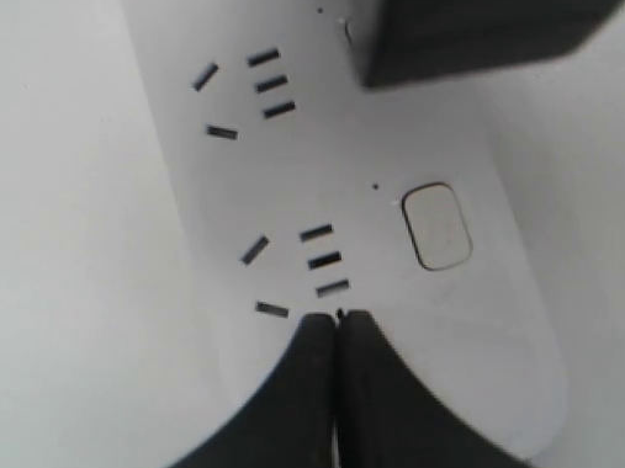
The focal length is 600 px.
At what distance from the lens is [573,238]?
14.0cm

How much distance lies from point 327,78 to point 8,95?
0.093 meters

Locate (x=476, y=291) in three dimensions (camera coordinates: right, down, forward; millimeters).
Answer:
(36, 13, 133)

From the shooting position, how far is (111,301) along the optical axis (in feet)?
0.535

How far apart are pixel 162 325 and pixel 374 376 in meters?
0.084

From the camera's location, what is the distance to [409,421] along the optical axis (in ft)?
0.256

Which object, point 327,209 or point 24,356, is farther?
point 24,356

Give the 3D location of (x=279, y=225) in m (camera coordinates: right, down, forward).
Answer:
(-0.008, -0.002, 0.140)

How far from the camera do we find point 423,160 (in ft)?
0.445

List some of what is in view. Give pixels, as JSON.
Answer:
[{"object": "dark block", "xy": [483, 17]}]

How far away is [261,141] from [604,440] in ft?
0.339

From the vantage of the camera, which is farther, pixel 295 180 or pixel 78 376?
pixel 78 376

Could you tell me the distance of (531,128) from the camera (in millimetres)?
143

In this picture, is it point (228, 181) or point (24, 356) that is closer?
point (228, 181)

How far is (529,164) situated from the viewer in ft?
0.468

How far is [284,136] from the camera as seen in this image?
0.141 m

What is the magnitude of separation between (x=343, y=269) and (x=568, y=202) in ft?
0.181

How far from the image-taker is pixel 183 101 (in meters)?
0.149
